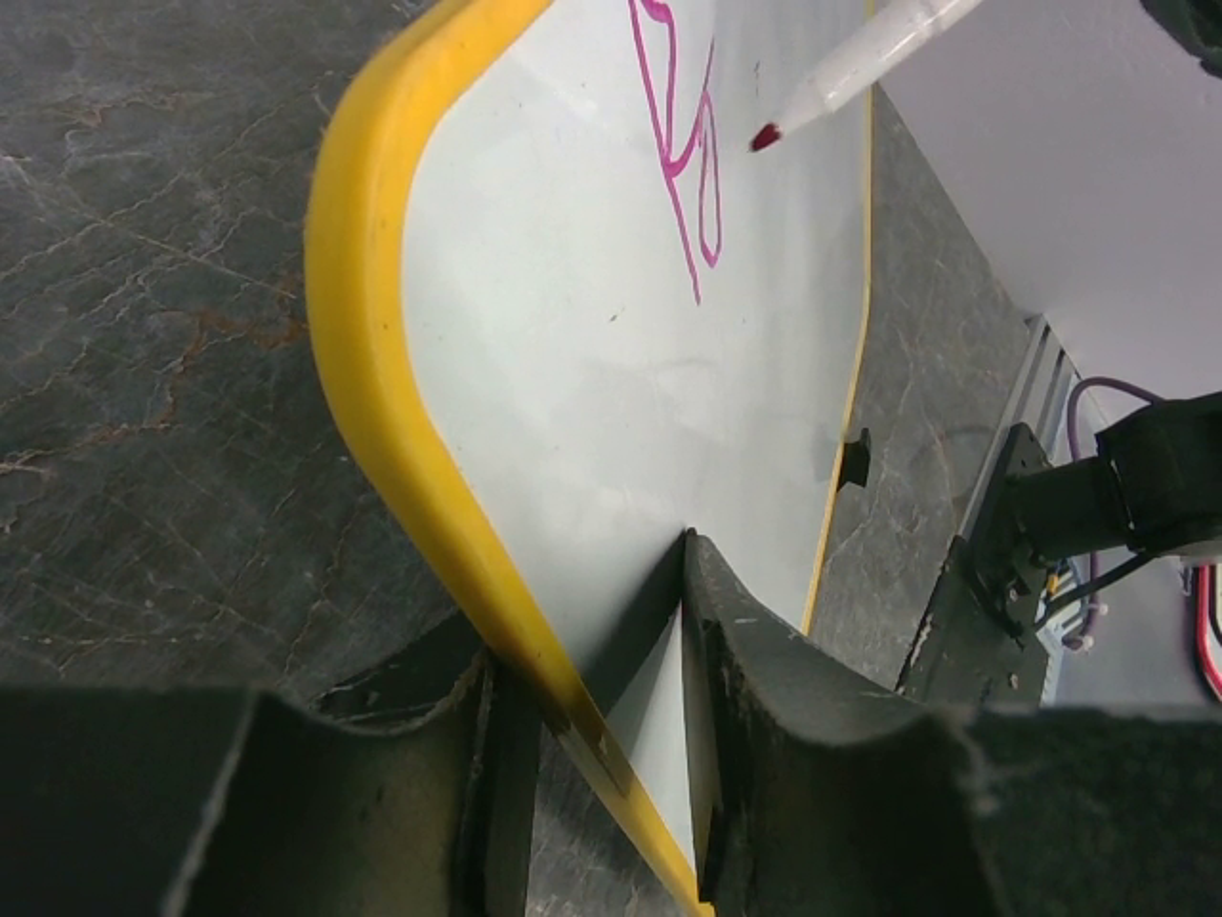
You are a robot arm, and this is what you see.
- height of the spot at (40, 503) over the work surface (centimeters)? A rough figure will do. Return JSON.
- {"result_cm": 0}
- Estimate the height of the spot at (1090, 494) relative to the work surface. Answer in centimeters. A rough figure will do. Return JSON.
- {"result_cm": 7}
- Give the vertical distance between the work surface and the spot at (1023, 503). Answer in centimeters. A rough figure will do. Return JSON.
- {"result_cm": 2}
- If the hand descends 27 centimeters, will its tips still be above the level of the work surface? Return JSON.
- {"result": false}
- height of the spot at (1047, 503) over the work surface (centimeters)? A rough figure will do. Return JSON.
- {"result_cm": 4}
